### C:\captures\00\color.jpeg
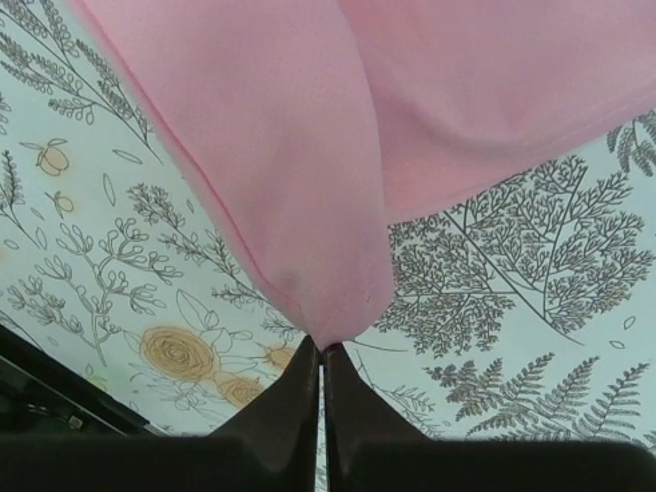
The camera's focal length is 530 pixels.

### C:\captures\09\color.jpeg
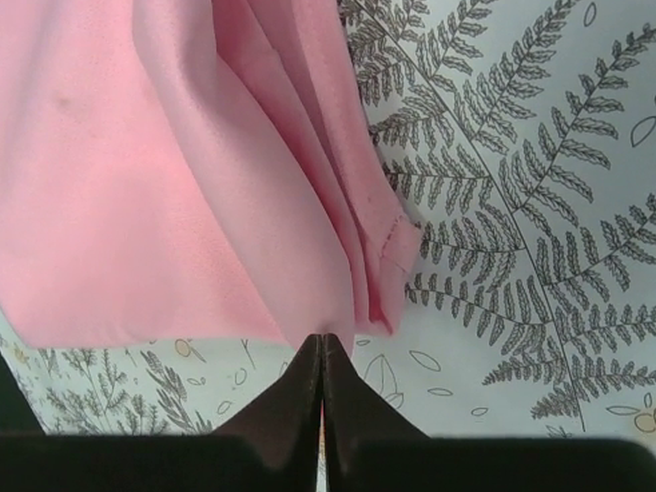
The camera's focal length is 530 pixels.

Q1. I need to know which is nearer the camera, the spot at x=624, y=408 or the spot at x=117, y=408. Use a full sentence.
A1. Looking at the spot at x=624, y=408 and the spot at x=117, y=408, the camera sits closer to the spot at x=624, y=408.

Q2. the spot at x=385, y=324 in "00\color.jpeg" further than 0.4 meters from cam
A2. No.

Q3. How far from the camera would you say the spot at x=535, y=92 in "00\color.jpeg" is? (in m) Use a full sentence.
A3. The camera is separated from the spot at x=535, y=92 in "00\color.jpeg" by 0.156 meters.

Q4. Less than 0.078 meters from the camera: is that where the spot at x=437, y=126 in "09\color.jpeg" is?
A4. No.

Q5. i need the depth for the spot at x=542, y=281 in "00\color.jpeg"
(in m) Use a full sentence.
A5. By my estimate, the spot at x=542, y=281 in "00\color.jpeg" is 0.196 meters from the camera.

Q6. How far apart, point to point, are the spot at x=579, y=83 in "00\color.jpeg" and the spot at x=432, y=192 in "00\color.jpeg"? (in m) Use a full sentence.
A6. The spot at x=579, y=83 in "00\color.jpeg" and the spot at x=432, y=192 in "00\color.jpeg" sit about 0.054 meters from each other.

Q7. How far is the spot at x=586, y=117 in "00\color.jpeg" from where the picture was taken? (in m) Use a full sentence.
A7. The z-distance from the camera to the spot at x=586, y=117 in "00\color.jpeg" is 0.158 meters.

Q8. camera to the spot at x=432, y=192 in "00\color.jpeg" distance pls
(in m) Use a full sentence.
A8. The depth of the spot at x=432, y=192 in "00\color.jpeg" is 0.179 meters.

